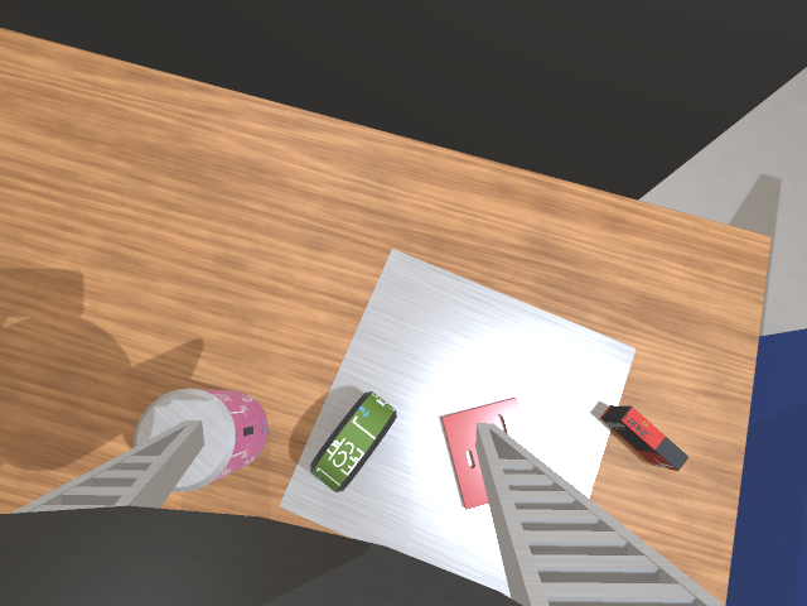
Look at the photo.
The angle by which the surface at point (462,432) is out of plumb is 90°.
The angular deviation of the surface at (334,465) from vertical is 60°.
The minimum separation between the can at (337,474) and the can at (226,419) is 5.1 cm.
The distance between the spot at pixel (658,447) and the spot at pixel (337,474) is 28.2 cm.
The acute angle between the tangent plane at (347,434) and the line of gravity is 84°.
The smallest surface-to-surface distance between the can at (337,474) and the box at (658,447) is 20.0 cm.
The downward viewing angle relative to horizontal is 79°.
